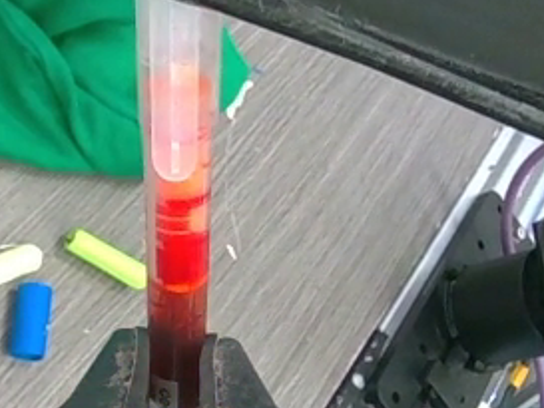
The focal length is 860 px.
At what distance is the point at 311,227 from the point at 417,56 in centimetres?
38.1

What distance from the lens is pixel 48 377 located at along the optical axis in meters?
0.36

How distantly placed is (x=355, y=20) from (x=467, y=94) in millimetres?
18

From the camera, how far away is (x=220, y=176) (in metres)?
0.46

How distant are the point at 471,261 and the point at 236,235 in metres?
0.18

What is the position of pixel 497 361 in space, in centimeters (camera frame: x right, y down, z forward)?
(13.1, 9.4, 52.0)

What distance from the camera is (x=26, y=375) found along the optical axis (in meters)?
0.35

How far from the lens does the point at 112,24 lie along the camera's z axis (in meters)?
0.40

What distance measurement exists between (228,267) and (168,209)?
324mm

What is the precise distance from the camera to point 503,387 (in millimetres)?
559

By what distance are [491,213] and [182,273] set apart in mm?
494

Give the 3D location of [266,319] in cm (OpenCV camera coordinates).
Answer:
(-0.4, 6.1, 45.0)

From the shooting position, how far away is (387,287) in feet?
1.71

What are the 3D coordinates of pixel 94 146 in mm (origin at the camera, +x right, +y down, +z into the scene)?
(-81, -26, 387)

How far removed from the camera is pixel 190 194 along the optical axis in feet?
0.40

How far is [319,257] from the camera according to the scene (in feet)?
1.61

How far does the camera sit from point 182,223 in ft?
0.41

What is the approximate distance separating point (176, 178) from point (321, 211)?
15.14 inches
